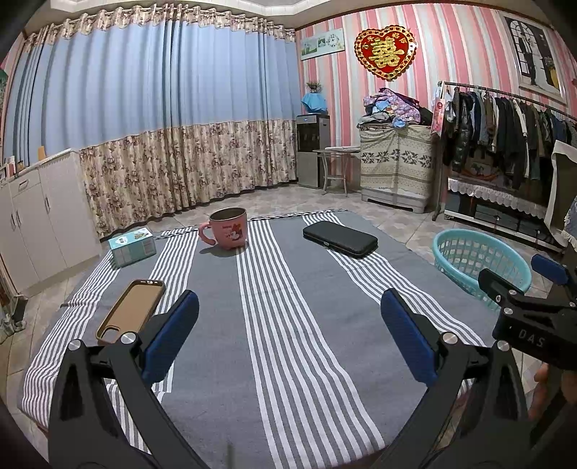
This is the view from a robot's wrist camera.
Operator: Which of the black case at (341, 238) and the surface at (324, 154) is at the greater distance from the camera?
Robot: the surface at (324, 154)
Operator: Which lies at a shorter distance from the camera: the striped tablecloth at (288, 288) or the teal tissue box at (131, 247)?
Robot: the striped tablecloth
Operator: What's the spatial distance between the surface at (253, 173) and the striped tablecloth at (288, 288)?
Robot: 271.0 centimetres
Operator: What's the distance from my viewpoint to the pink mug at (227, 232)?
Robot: 42.6 centimetres
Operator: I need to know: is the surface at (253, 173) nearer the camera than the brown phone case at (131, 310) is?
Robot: no
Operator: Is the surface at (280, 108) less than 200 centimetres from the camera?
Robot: no
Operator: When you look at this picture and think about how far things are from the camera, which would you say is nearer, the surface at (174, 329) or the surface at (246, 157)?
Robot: the surface at (174, 329)
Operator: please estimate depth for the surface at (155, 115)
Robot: 178.1 centimetres
